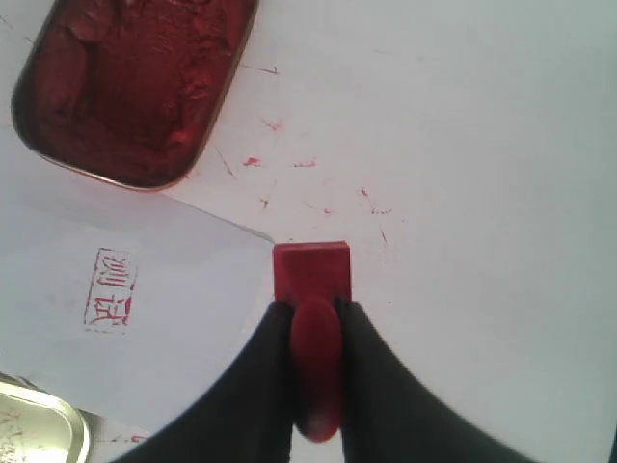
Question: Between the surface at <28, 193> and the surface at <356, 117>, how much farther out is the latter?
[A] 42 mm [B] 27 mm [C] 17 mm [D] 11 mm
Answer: A

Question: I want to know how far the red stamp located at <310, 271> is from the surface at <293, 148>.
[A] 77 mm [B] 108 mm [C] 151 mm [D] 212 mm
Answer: C

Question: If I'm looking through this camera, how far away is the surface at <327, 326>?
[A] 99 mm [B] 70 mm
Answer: A

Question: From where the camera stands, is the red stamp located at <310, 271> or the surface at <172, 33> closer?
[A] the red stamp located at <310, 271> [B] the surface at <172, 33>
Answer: A

